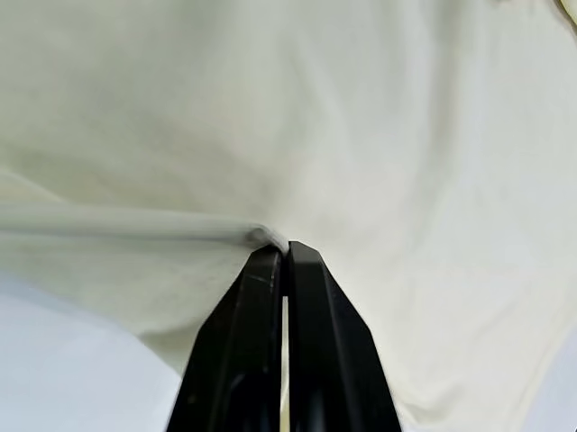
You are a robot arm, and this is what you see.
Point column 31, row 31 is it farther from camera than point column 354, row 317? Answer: yes
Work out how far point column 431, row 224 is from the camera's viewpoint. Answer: around 16.8 cm
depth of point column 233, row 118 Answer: around 11.3 cm
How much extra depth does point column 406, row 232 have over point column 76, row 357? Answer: around 5.0 cm
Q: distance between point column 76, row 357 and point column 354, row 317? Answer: around 11.5 cm
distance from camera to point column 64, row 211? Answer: around 9.9 cm
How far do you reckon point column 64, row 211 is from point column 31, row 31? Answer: around 5.9 cm
